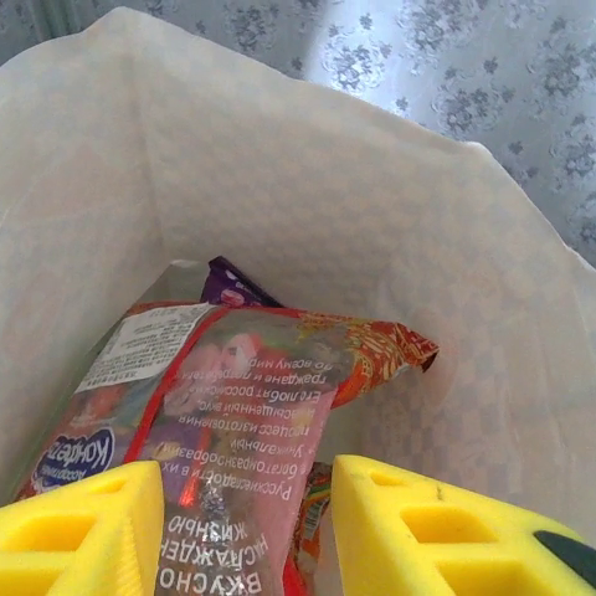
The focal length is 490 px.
> Suppose a cable pulls the red snack packet at pixel [266, 373] and the purple packet at pixel [235, 286] toward the lens at the same speed. Does the red snack packet at pixel [266, 373] arrive first?
yes
> If someone wrongly assumed the red snack packet at pixel [266, 373] and the purple packet at pixel [235, 286] were equally far from the camera, would they overestimate or underestimate how big the purple packet at pixel [235, 286] is compared with the red snack packet at pixel [266, 373]?
underestimate
